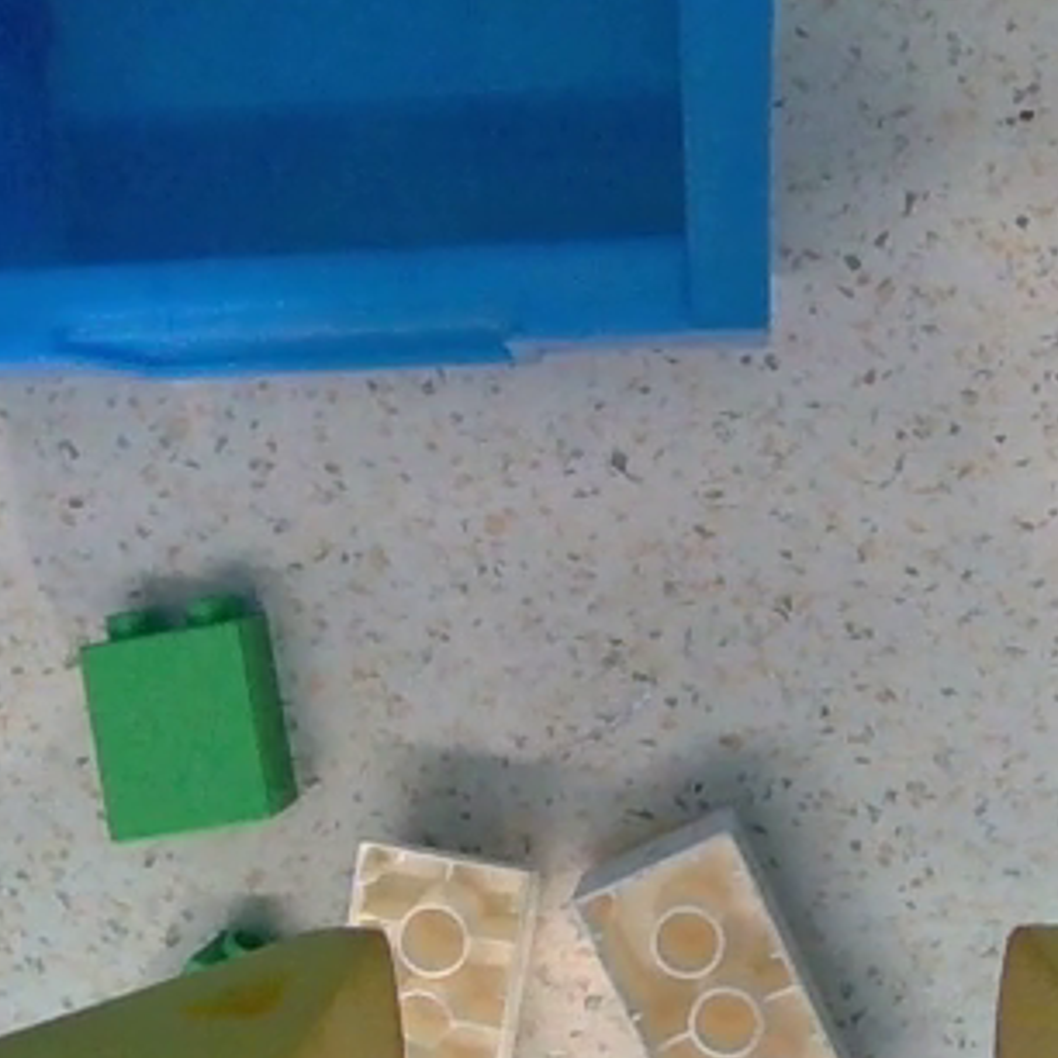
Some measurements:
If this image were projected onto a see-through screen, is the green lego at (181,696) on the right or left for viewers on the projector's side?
Left
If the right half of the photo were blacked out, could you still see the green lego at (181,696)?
Yes
